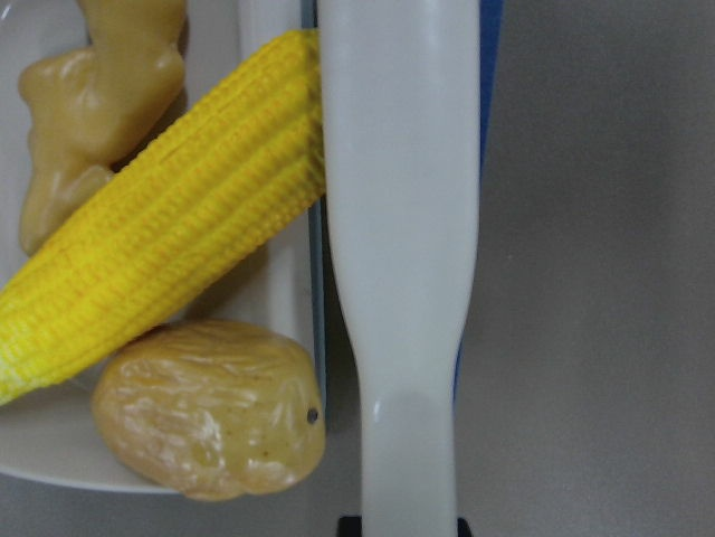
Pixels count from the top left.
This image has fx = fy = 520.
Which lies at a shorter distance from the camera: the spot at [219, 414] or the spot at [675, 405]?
spot at [219, 414]
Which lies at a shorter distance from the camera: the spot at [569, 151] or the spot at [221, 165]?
spot at [221, 165]
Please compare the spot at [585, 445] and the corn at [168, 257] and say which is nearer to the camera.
corn at [168, 257]
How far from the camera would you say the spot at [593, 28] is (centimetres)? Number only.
18.0
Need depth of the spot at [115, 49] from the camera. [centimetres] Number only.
18.2
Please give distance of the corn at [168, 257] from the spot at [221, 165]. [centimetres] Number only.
3.7
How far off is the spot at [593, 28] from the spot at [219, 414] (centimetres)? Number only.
18.2
